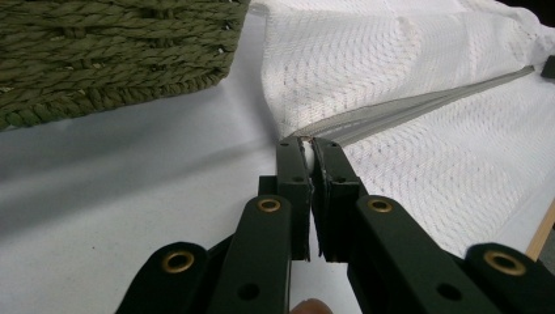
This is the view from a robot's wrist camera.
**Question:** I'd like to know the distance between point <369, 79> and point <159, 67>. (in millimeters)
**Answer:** My estimate is 112 millimeters.

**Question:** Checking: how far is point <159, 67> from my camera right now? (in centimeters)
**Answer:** Close to 10.6 centimeters.

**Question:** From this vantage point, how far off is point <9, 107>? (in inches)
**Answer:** Its depth is about 3.3 inches.

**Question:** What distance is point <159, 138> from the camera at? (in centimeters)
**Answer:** I'd estimate 11.2 centimeters.

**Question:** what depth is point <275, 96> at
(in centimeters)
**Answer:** About 12.2 centimeters from the camera.

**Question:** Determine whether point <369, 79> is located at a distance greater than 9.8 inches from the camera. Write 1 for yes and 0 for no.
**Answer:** 0

